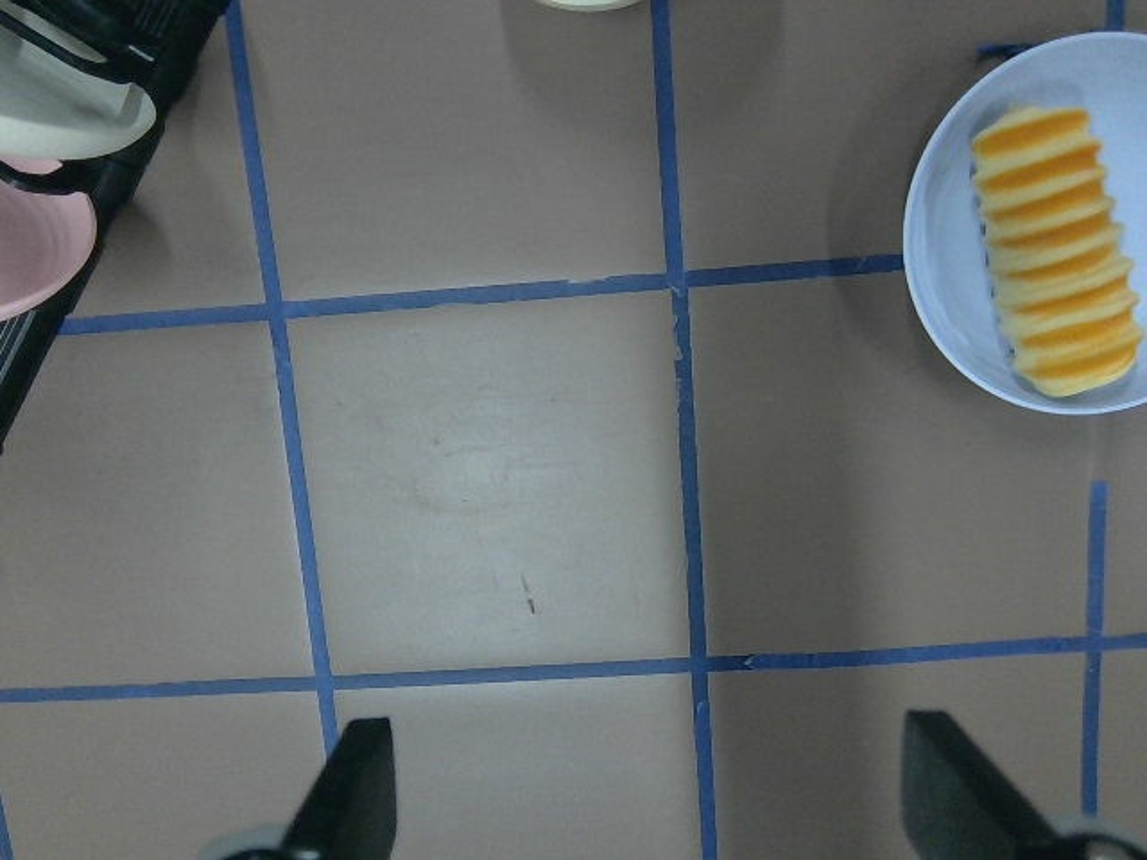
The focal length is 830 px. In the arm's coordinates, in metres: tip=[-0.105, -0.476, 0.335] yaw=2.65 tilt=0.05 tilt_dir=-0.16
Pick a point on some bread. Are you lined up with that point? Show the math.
Bread: at (1060, 249)
Going straight down, the gripper lands at: (628, 455)
Error right in the image: about 0.223 m
Error up in the image: about 0.113 m
Image right, in the arm's axes = (cos(yaw), sin(yaw)) = (cos(2.65), sin(2.65)) = (-0.882, 0.472)
Image up, in the arm's axes = (-sin(yaw), cos(yaw)) = (-0.472, -0.882)
Move = error right * image right + error up * image up = 0.223 * (-0.882, 0.472) + 0.113 * (-0.472, -0.882) = (-0.250, 0.006) m
Target = tip + move = (-0.105, -0.476) + (-0.250, 0.006) = (-0.355, -0.470) m
Distance to move = sqrt((-0.250)^2 + 0.006^2) = 0.250 m
Lined up (within 0.02 m)? 0.250 >= 0.02, so no
